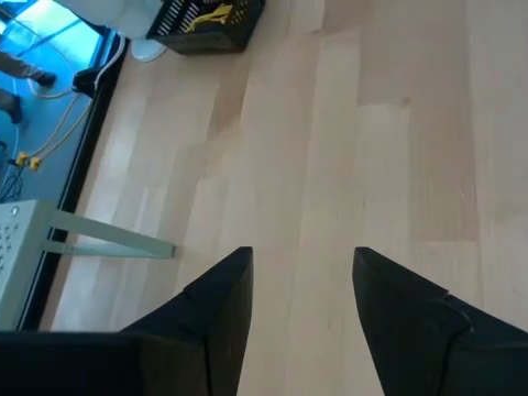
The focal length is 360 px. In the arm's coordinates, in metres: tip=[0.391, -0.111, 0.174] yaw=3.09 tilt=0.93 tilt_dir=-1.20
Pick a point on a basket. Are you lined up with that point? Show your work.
Basket: at (226, 40)
Spot straight below the gripper: (408, 329)
Gap right in the image ≈ -0.147 m
Gap up in the image ≈ 0.342 m
Image right, in the arm's axes = (cos(yaw), sin(yaw)) = (cos(3.09), sin(3.09)) = (-0.999, 0.052)
Image up, in the arm's axes = (-sin(yaw), cos(yaw)) = (-0.052, -0.999)
Move = gap right × image right + gap up × image up = -0.147 × (-0.999, 0.052) + 0.342 × (-0.052, -0.999) = (0.129, -0.349) m
Target = tip + move = (0.391, -0.111) + (0.129, -0.349) = (0.520, -0.460) m
Length of the move = √(0.129² + (-0.349)²) = 0.372 m
Lined up (within 0.02 m)? 0.372 ≥ 0.02, so no
